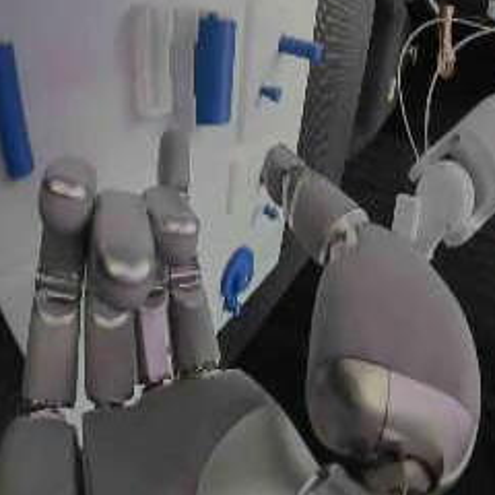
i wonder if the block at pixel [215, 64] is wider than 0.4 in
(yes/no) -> Yes.
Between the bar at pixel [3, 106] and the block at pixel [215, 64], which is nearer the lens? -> The bar.
